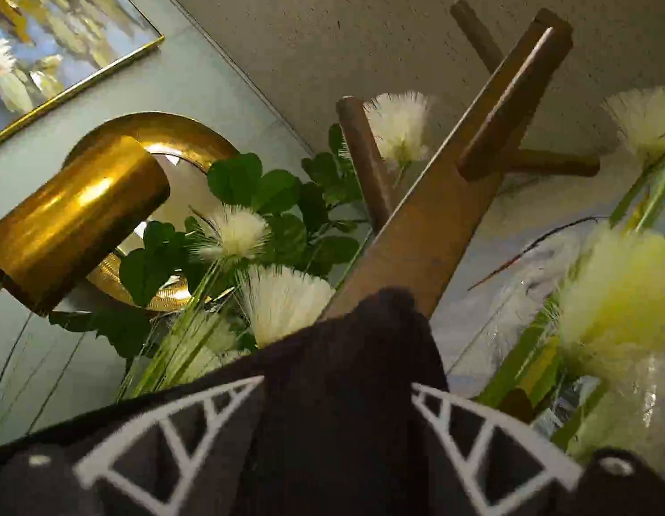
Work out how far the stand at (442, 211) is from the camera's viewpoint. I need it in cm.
32.6 cm
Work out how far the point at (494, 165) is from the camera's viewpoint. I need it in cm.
36.3 cm
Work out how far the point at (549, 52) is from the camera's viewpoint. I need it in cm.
33.2 cm
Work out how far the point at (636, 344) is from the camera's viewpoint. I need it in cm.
21.8 cm
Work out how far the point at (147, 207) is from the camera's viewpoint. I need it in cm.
103.1 cm
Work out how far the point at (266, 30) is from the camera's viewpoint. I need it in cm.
163.8 cm
